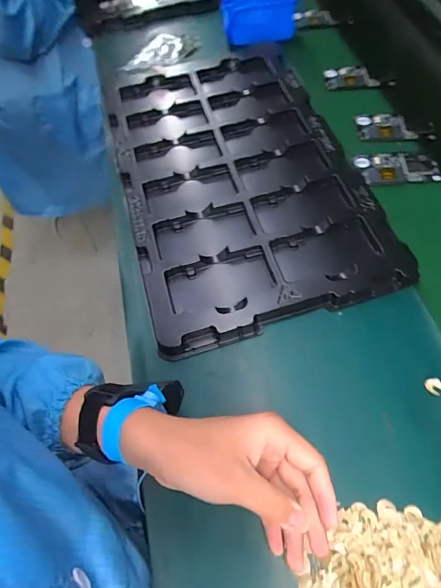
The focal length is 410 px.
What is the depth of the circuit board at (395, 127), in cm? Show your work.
Opposite edges: (356, 127), (434, 127)
True size: about 12.9 cm
Size in pixels = 434 - 356 = 78 px
Distance from the camera = focal length * true size / size in pixels = 410 * 12.9 / 78 = 67.8 cm
